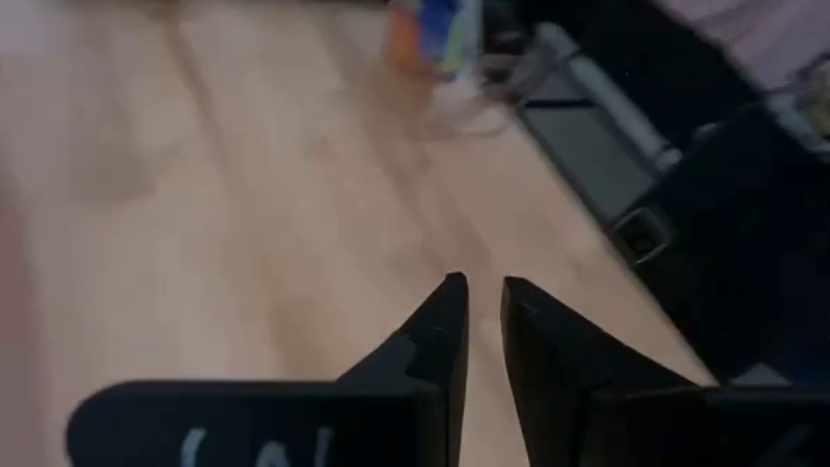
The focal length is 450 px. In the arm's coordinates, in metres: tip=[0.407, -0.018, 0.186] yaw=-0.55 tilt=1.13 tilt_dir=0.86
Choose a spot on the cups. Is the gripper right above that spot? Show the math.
Cups: pixel (425, 32)
Going straight down, the gripper lands: below the image
Gap right in the image ≈ 0.003 m
Gap up in the image ≈ 0.390 m
Image right, in the arm's axes = (cos(yaw), sin(yaw)) = (cos(-0.55), sin(-0.55)) = (0.853, -0.523)
Image up, in the arm's axes = (-sin(yaw), cos(yaw)) = (0.523, 0.853)
Move = gap right × image right + gap up × image up = 0.003 × (0.853, -0.523) + 0.390 × (0.523, 0.853) = (0.207, 0.331) m
New position = tip + move = (0.407, -0.018) + (0.207, 0.331) = (0.614, 0.313) m
Length of the move = √(0.207² + 0.331²) = 0.390 m
Lined up (within 0.02 m)? 0.390 ≥ 0.02, so no
